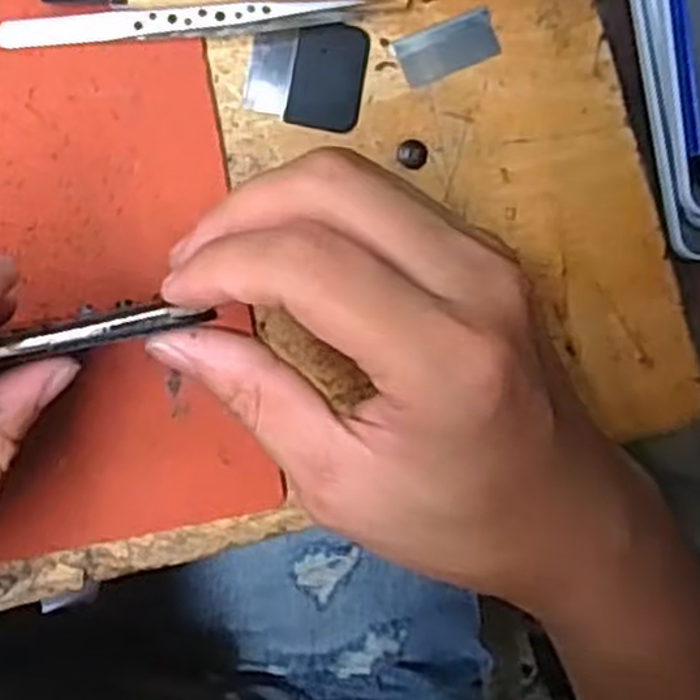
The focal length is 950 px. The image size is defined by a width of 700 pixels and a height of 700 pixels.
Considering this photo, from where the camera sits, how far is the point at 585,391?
361mm

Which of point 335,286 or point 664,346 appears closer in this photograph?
point 335,286

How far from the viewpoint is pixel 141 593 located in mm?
475

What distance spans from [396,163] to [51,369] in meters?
0.15

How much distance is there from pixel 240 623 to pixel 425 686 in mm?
89

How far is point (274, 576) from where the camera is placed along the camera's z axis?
1.499 ft

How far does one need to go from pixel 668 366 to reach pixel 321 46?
17.0 centimetres

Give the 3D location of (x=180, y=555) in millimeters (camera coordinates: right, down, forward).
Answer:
(-58, 68, 332)

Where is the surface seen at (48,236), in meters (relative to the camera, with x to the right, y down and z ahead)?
(-0.103, -0.038, 0.312)

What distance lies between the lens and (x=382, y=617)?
0.47m

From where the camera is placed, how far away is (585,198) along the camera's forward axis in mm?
358

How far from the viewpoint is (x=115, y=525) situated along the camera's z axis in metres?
0.33

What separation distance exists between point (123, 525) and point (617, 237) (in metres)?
0.20

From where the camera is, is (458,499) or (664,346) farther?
(664,346)

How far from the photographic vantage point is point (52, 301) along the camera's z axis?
31.3 cm

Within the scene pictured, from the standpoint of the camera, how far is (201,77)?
32.2 centimetres

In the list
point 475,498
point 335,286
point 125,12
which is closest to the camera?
point 335,286

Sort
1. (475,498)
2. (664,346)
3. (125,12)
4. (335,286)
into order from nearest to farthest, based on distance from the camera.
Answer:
(335,286) → (475,498) → (125,12) → (664,346)

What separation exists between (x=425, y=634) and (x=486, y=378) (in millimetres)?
287

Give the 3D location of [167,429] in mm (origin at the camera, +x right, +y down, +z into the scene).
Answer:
(-63, 27, 326)

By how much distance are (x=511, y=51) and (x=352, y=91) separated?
0.06 m

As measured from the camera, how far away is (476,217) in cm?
34.9
